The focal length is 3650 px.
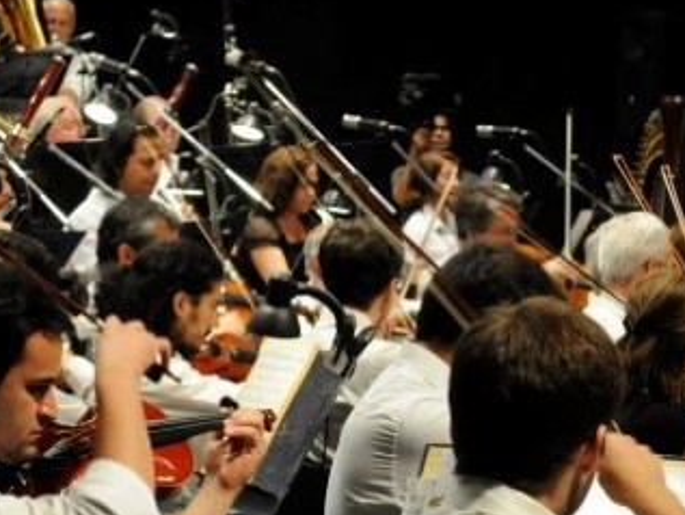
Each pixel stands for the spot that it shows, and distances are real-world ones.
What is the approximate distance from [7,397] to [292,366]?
3307 millimetres

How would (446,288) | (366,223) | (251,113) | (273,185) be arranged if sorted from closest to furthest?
(446,288), (366,223), (273,185), (251,113)

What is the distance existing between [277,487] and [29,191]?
721 cm

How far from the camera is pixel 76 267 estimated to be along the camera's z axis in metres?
13.4

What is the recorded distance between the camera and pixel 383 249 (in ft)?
31.8

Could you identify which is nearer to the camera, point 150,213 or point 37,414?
point 37,414

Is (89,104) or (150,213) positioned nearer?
(150,213)

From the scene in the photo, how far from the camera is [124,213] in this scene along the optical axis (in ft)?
37.5

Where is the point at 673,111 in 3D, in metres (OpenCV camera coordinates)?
(1.18, -0.52, 13.03)

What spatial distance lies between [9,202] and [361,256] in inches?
110

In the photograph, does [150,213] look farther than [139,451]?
Yes

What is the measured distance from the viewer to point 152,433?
6.08 metres

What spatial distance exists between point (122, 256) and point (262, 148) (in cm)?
437

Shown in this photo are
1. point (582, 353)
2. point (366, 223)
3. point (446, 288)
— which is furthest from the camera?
point (366, 223)

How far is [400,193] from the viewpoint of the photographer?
1781cm

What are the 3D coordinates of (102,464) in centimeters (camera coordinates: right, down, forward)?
(-30, 26, 463)

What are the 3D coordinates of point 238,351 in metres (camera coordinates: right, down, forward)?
(-0.30, 0.27, 10.56)

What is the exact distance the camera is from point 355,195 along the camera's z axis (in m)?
7.96

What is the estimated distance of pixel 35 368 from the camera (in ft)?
16.1

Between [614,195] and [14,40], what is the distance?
3024 mm

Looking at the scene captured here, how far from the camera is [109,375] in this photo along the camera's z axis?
469 cm

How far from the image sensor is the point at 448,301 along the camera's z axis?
706 cm

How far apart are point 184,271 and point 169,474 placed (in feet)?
6.06
